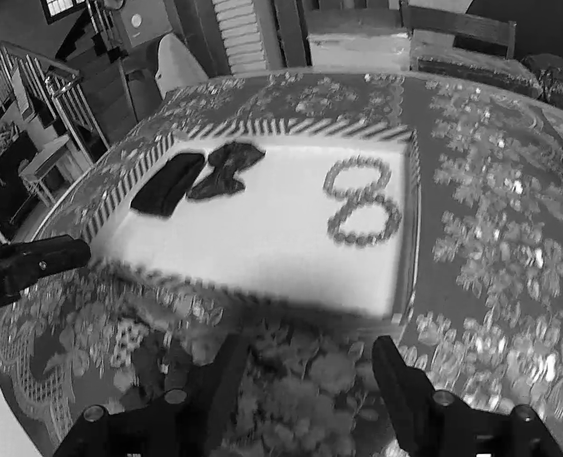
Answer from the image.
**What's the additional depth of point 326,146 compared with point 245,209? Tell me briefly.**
Roughly 0.046 m farther from the camera.

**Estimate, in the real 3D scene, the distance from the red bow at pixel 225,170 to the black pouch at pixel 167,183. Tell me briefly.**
Approximately 0.066 m.

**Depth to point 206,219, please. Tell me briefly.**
About 0.291 m from the camera.

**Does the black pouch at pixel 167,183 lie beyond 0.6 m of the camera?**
No.

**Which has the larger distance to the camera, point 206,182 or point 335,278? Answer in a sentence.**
The more distant is point 206,182.

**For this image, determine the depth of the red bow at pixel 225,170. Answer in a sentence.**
That's 0.319 m.

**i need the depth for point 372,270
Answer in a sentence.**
I'd estimate 0.210 m.

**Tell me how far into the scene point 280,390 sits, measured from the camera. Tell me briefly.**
0.165 m.

